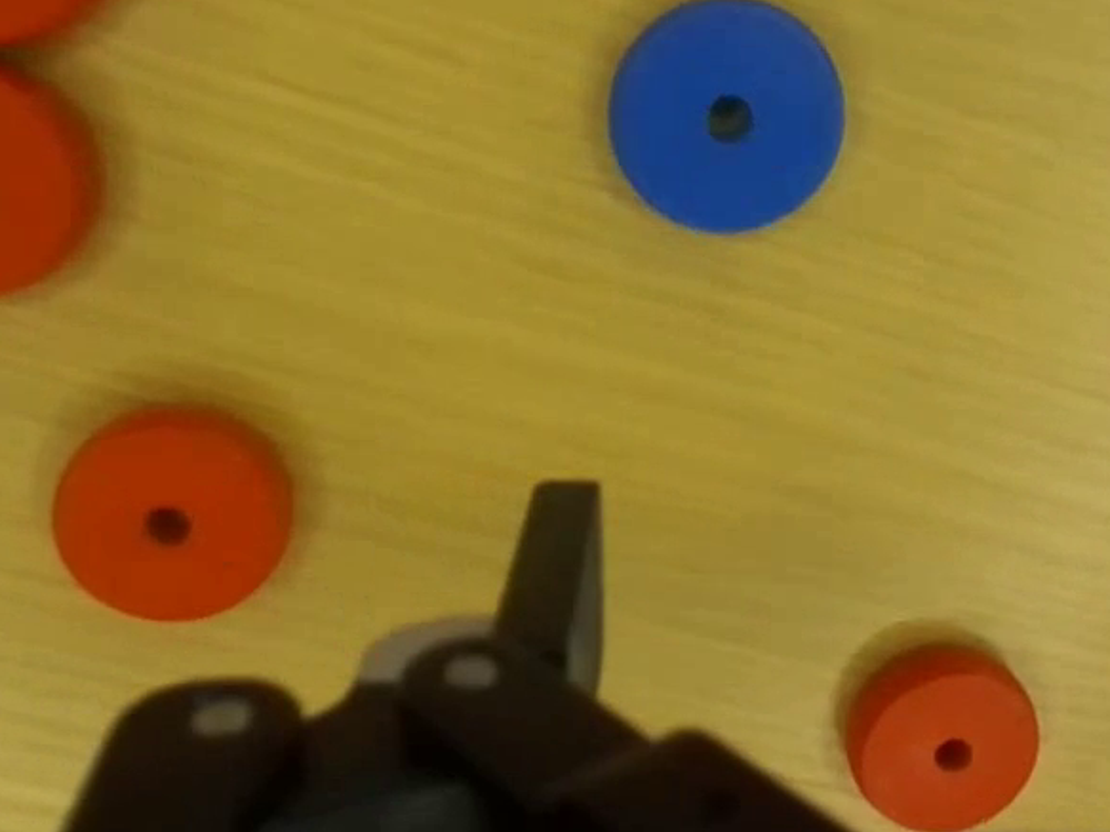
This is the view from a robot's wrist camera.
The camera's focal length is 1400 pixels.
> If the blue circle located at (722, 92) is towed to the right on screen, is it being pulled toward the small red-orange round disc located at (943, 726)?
yes
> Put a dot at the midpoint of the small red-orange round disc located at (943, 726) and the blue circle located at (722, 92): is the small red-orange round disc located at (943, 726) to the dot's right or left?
right
